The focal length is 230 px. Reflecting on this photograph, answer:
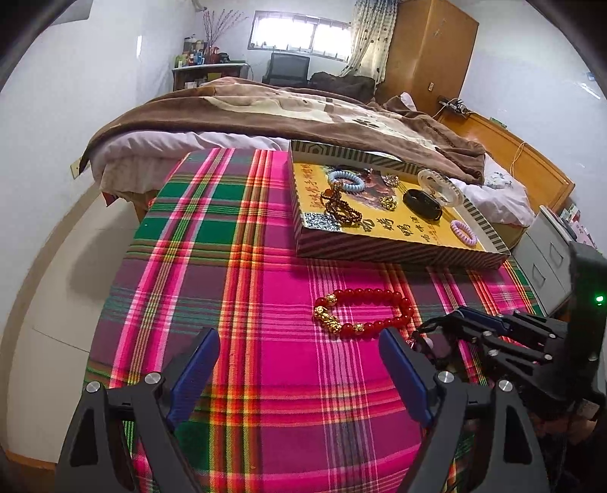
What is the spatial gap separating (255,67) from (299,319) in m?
2.802

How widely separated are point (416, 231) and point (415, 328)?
0.476 ft

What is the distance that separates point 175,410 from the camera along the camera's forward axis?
0.059 meters

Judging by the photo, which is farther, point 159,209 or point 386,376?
point 159,209

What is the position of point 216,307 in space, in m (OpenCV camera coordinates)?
(-0.063, 0.032, 0.164)

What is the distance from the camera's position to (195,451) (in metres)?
0.094

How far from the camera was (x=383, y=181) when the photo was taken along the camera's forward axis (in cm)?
35.9

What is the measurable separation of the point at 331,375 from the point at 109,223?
4.127 feet

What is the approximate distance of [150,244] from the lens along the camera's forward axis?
19.1 centimetres

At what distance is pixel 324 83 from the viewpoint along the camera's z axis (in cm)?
181.0

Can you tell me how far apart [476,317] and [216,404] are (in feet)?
0.703

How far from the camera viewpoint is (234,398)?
0.124 metres

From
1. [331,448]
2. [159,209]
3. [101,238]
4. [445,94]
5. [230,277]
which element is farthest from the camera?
[445,94]

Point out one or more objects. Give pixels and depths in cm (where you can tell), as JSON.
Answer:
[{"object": "wooden headboard", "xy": [531, 167]}, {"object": "striped tray", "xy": [379, 250], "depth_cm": 21.0}, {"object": "brown blanket", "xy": [303, 113], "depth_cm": 80.6}, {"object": "plaid-covered table", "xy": [213, 265], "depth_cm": 19.0}, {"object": "red bead bracelet", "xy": [364, 292]}]

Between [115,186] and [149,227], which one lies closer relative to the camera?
[149,227]

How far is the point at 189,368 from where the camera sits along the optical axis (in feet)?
0.256

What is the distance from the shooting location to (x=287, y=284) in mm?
191

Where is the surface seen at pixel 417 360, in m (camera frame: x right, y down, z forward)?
(0.049, 0.040, 0.083)
